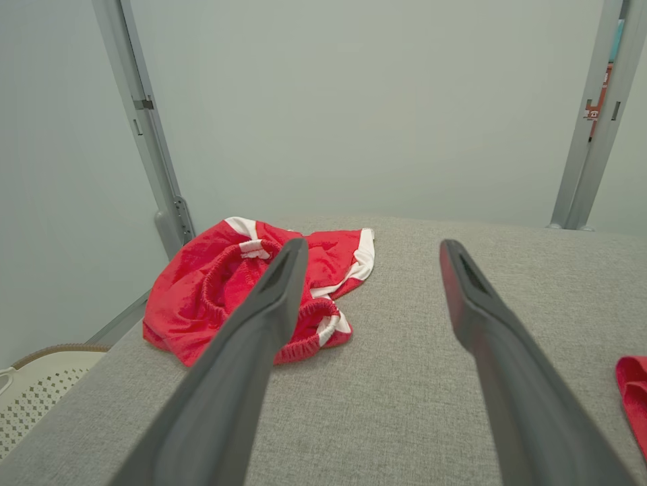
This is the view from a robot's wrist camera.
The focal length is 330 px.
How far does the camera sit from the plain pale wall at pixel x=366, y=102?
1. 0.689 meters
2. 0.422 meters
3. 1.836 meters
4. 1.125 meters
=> 1. 0.689 meters
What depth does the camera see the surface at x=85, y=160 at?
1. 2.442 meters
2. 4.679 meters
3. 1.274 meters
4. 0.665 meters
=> 4. 0.665 meters
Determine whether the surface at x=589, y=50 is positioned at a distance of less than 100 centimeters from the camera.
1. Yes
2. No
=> 1. Yes
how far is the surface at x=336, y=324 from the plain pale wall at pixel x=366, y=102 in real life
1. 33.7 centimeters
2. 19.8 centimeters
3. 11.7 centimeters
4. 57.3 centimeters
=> 4. 57.3 centimeters
